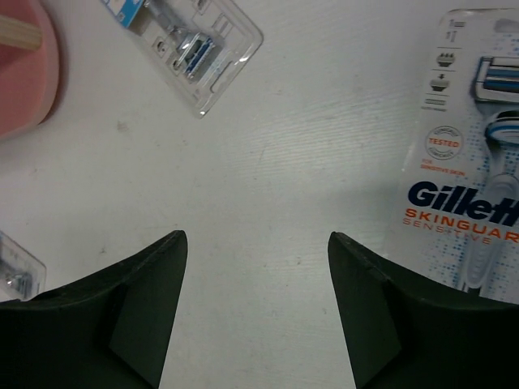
> How far away does the small blister pack at (x=199, y=42) sit from the point where this was shot? Answer in a sentence.
The z-distance from the camera to the small blister pack at (x=199, y=42) is 12.5 inches.
> If I wanted my jaws lined up with the small blister pack at (x=199, y=42), how far would I slide sideways? Answer in a sentence.
The side-to-side move that centers the gripper on the small blister pack at (x=199, y=42) is 2.2 inches left.
